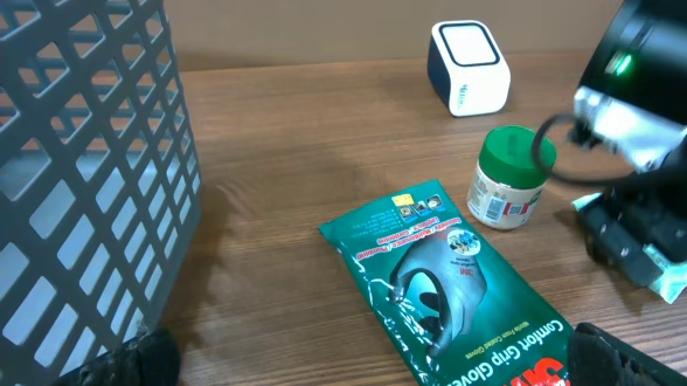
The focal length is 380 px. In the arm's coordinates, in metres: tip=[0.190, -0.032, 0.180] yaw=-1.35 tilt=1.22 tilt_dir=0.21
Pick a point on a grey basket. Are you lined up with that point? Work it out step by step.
Grey basket: pixel (99, 169)
Spot straight below the gripper: below the picture
Offset right in the picture ~ -0.140 m
Offset up in the picture ~ 0.106 m
Picture right, in the arm's axes = (cos(yaw), sin(yaw)) = (cos(-1.35), sin(-1.35)) = (0.219, -0.976)
Picture up, in the arm's axes = (-sin(yaw), cos(yaw)) = (0.976, 0.219)
Move = offset right * picture right + offset up * picture up = -0.140 * (0.219, -0.976) + 0.106 * (0.976, 0.219) = (0.073, 0.160) m
Target = tip + move = (0.190, -0.032) + (0.073, 0.160) = (0.263, 0.128) m
Length of the move = sqrt(0.073**2 + 0.160**2) = 0.176 m
Lined up (within 0.02 m)? 0.176 >= 0.02, so no
